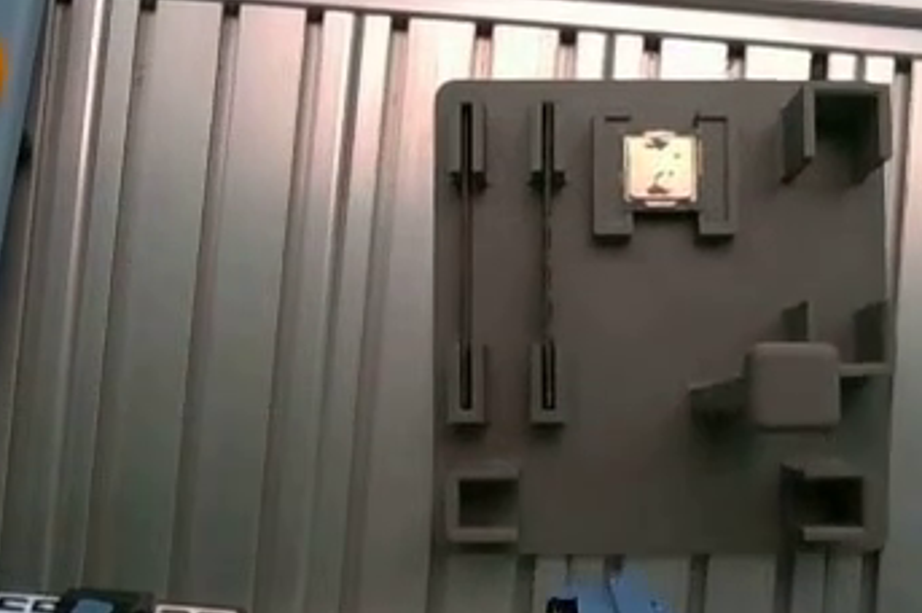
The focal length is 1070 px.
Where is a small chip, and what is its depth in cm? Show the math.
Pixel: (659, 159)
Endpoints: (661, 130), (661, 208)
Span in the image = 208 - 130 = 78 px
Real span: about 3.5 cm
Distance = focal length * real span / span in the image = 1070 * 3.5 / 78 = 48.0 cm
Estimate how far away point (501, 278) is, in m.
0.485
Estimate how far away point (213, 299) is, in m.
0.495
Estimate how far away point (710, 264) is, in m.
0.488
